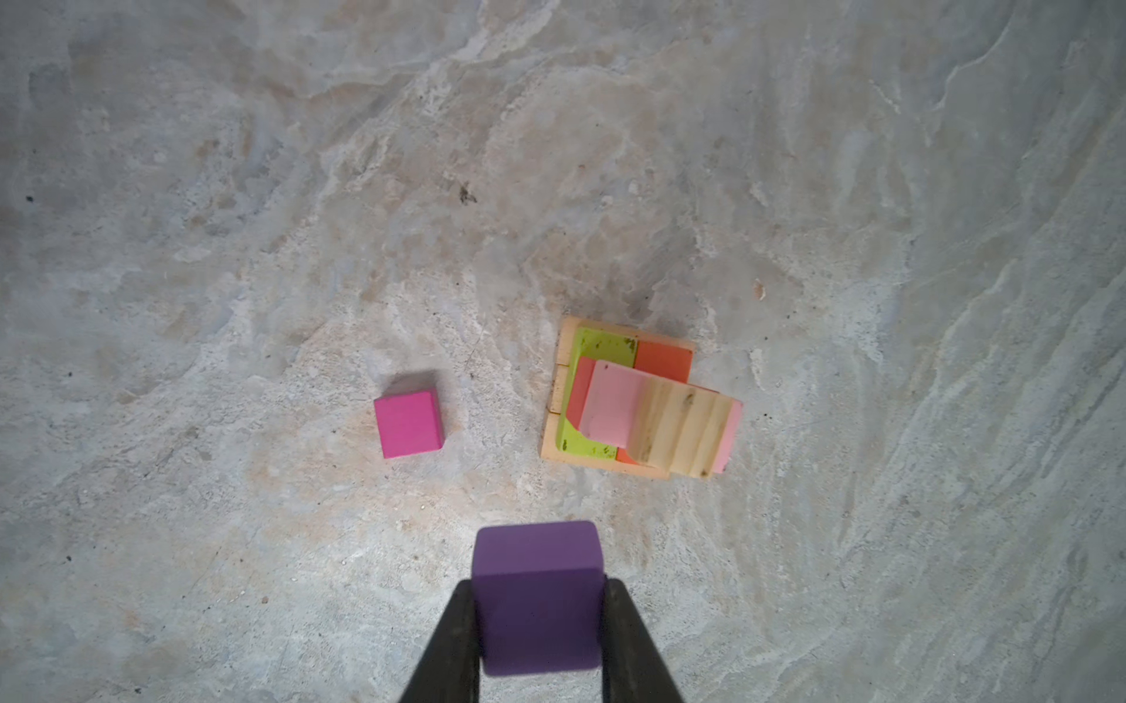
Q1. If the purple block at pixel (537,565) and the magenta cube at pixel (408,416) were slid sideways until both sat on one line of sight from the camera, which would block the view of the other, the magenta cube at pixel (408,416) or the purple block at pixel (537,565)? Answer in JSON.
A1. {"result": "the purple block"}

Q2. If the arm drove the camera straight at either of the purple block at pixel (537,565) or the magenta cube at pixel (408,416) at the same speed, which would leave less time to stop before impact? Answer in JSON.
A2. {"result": "the purple block"}

